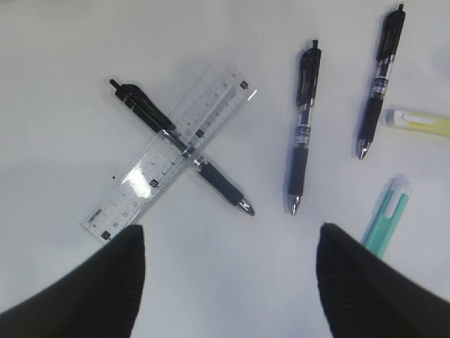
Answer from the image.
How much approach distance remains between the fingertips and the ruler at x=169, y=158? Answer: Around 14.1 centimeters
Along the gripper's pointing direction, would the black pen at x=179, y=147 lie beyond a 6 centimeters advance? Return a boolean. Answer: True
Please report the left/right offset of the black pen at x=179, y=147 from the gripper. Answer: Left by 3.8 centimeters
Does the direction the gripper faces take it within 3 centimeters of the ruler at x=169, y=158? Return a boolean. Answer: False
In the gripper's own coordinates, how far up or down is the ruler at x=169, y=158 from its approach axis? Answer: Down by 2.2 centimeters
